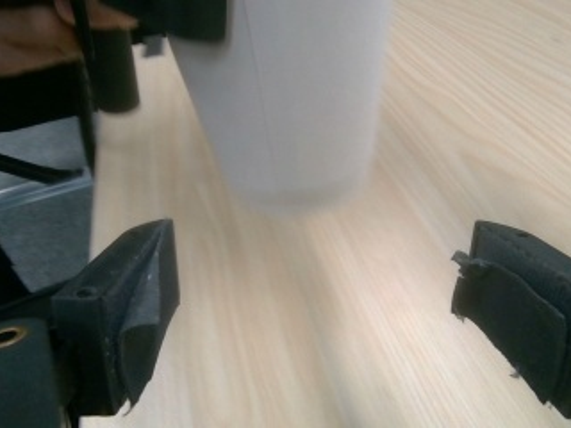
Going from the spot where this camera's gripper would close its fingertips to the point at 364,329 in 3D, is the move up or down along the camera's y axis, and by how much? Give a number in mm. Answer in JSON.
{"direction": "down", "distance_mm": 47}

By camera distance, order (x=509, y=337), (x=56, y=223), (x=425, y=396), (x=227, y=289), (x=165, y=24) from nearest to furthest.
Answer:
(x=509, y=337), (x=165, y=24), (x=425, y=396), (x=227, y=289), (x=56, y=223)

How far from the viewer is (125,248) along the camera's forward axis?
8.0 centimetres

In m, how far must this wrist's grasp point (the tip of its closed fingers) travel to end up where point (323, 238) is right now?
0.107

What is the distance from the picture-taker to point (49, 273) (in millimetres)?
1057

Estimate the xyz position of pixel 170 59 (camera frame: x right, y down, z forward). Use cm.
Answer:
(-11.1, -15.0, 37.4)

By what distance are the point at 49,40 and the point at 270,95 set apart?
0.354ft

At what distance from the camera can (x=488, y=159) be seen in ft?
0.809

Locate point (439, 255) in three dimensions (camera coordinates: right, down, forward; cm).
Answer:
(8.1, 2.2, 20.3)

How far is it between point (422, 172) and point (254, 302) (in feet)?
0.436

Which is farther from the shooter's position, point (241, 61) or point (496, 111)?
point (496, 111)

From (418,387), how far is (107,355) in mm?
139

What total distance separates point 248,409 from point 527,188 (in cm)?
19.7

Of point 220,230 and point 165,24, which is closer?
point 165,24

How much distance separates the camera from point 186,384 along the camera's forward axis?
17.3 centimetres

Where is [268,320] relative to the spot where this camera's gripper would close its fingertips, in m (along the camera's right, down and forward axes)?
(-0.017, 0.045, 0.077)

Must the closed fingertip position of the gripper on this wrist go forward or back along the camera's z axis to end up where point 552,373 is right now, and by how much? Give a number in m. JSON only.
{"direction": "back", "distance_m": 0.044}

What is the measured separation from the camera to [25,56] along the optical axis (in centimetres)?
16.4

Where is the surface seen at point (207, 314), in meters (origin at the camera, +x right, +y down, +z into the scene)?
(-0.039, 0.051, 0.194)

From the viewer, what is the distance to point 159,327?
0.077 metres

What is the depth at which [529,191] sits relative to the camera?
0.226 m

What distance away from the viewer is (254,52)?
0.103m

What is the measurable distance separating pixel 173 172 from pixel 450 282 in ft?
0.610

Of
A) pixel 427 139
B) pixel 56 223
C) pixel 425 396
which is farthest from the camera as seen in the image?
pixel 56 223

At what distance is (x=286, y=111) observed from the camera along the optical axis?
115mm

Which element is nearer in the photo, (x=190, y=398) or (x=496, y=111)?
(x=190, y=398)

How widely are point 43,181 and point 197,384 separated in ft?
4.433
